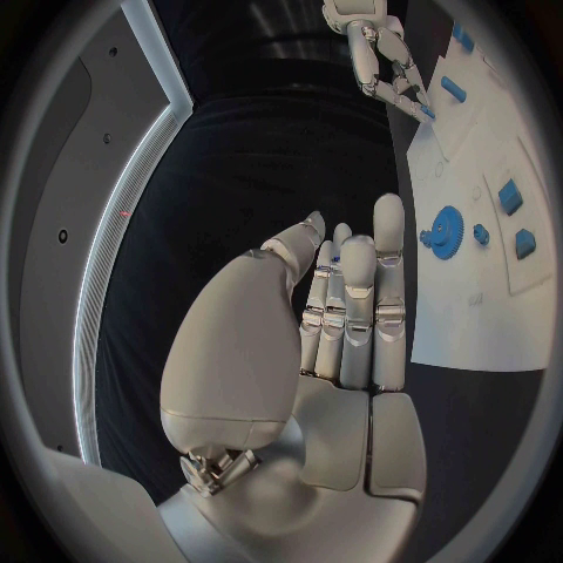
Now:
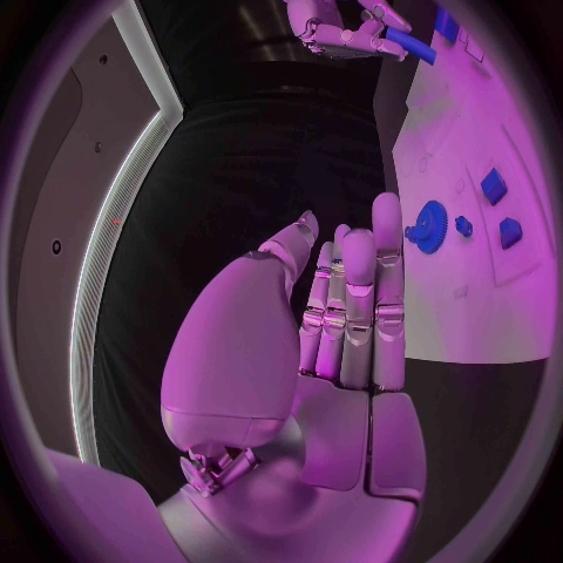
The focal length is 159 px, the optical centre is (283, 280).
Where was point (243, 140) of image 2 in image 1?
[253, 136]
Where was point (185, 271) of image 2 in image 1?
[193, 266]
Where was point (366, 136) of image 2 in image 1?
[377, 137]
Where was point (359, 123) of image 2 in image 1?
[370, 124]
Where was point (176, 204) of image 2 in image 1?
[184, 198]
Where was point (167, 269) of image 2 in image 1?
[174, 263]
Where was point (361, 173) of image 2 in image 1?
[372, 174]
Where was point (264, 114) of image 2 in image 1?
[274, 111]
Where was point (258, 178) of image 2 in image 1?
[268, 175]
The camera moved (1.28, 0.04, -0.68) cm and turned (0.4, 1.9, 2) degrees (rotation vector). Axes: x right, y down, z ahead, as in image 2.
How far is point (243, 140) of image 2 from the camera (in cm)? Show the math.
In image 1: (253, 136)
Lens distortion: too large to triangulate
Estimated depth ≈ 89.6 cm
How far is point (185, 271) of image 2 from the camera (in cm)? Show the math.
In image 1: (193, 266)
Lens distortion: too large to triangulate
Estimated depth ≈ 70.4 cm
